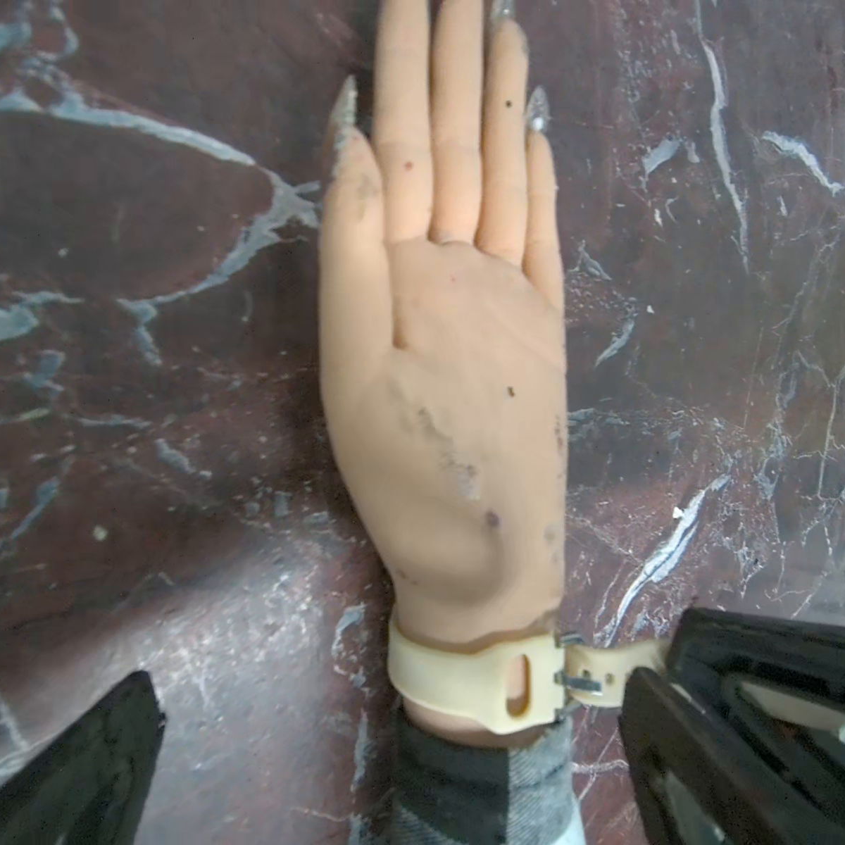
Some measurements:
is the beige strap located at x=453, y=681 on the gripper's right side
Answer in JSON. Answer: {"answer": true}
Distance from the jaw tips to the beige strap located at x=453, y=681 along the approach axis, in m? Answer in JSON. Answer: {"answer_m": 0.016}
